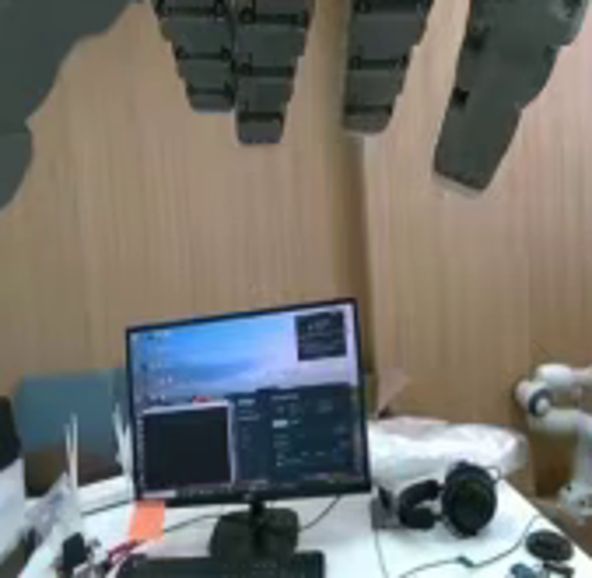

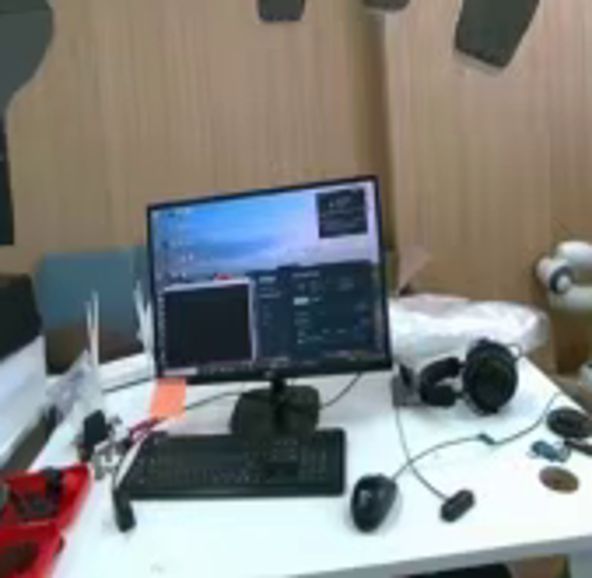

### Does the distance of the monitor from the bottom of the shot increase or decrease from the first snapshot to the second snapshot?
increase

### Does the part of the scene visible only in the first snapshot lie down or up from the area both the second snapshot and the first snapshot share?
up

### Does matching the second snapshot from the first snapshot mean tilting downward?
yes

